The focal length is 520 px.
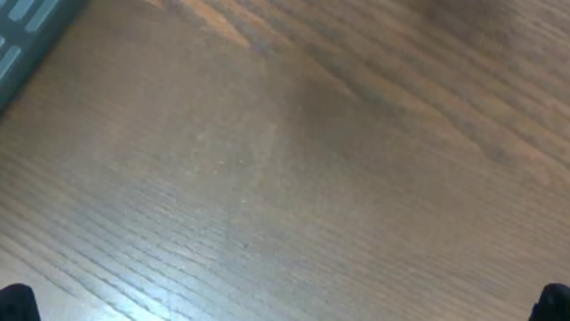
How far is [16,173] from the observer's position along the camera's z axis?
1.031 feet

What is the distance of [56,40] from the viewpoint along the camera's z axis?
31.7cm

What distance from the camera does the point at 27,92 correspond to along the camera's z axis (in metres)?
0.32

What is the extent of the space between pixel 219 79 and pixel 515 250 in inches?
8.34

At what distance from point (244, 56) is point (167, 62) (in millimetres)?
49

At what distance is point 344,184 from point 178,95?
11.8cm

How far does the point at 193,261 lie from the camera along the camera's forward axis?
31.3 centimetres

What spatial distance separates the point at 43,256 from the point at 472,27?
305 millimetres

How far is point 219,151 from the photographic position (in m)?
0.32

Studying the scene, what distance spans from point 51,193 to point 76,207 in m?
0.02

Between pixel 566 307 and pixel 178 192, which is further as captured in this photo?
pixel 178 192

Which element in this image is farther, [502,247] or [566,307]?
[502,247]

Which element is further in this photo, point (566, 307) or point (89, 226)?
point (89, 226)

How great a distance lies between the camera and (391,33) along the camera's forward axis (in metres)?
0.33

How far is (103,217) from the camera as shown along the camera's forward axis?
1.030 ft

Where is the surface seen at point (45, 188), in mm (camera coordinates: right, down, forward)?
(-147, 17, 314)

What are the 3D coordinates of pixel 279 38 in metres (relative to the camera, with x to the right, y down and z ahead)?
(-0.004, -0.078, 0.326)

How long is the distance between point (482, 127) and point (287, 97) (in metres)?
0.12

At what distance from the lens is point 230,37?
1.068 feet

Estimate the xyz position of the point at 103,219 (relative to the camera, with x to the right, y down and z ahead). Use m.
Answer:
(-0.111, 0.035, 0.314)

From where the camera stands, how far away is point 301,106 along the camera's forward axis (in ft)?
1.06
